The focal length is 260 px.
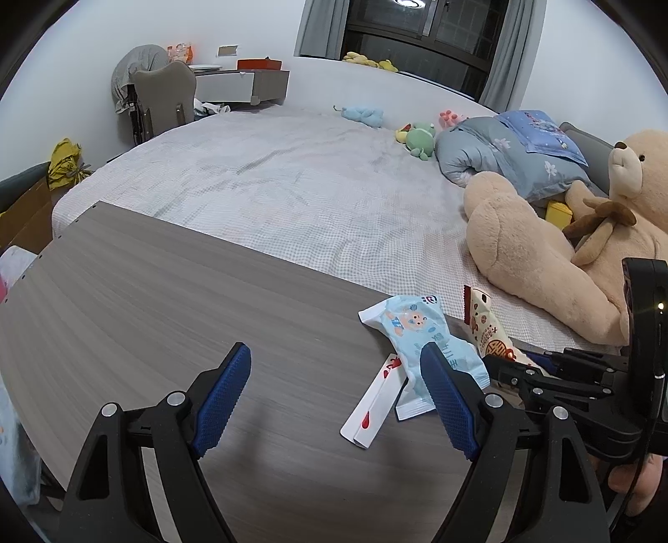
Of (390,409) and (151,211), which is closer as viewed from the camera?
(390,409)

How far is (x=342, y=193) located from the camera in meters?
0.595

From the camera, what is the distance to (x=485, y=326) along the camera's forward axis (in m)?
0.189

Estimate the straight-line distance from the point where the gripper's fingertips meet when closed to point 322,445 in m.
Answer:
0.076

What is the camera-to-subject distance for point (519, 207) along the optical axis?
373mm

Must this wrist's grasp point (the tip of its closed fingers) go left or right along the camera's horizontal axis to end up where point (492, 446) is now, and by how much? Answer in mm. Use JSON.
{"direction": "right", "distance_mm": 41}

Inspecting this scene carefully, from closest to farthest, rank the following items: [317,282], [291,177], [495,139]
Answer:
[317,282] < [291,177] < [495,139]

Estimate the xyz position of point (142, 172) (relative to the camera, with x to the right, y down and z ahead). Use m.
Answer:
(-0.550, -0.322, 0.528)

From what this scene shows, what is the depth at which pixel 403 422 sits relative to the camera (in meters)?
0.169

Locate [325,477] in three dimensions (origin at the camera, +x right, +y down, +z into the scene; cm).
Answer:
(-0.7, 12.5, 13.4)

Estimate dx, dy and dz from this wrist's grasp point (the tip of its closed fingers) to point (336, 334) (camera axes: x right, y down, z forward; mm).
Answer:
(1, 6, 83)

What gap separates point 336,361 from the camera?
0.645 feet

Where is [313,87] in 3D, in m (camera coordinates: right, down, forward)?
(-0.142, -1.257, 1.280)

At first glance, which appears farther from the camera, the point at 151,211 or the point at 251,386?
the point at 151,211

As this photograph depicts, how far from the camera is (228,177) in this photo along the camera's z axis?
1.824 ft

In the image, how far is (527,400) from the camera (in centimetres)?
10.4

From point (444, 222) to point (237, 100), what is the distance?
4.140 ft

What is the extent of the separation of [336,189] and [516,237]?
423 millimetres

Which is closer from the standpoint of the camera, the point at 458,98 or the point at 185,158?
the point at 185,158

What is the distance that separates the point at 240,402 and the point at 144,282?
0.158 meters

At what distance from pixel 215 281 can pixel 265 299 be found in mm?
55

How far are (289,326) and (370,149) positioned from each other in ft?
3.066

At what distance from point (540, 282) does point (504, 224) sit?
0.153 meters

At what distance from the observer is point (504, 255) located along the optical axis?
401mm

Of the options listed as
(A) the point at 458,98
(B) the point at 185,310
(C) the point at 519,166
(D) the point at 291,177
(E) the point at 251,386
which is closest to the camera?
(E) the point at 251,386

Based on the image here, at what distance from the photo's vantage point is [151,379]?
0.489ft

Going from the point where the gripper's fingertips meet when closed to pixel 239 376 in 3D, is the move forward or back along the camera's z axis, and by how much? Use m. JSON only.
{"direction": "back", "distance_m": 0.033}
